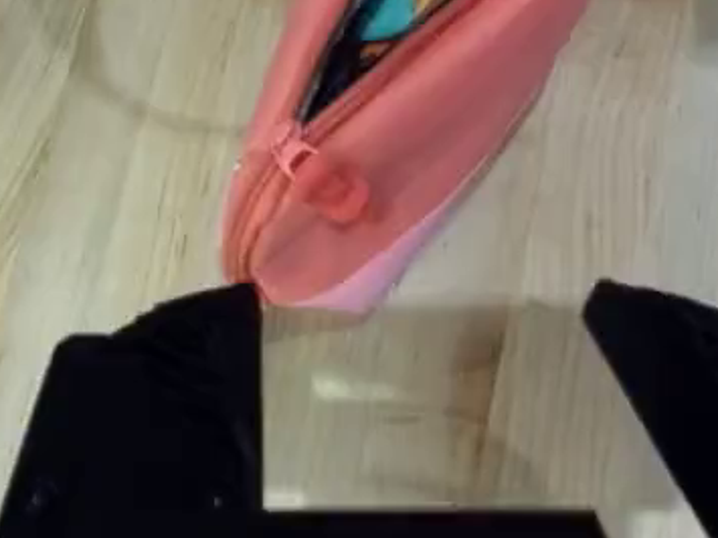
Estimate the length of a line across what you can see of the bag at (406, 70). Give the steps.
Actual size ≈ 9.7 cm
Edges: (287, 20), (520, 118)
Apparent size = √((520 − 287)² + (118 − 20)²) = 253 px
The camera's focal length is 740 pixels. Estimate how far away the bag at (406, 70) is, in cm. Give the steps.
Distance from the camera = focal length × actual size / apparent size = 740 × 9.7 / 253 = 28.4 cm
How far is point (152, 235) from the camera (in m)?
0.346
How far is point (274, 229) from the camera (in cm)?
25.6
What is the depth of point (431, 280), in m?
0.316
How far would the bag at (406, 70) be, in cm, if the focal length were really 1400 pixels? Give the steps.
Distance from the camera = focal length × actual size / apparent size = 1400 × 9.7 / 253 = 53.7 cm
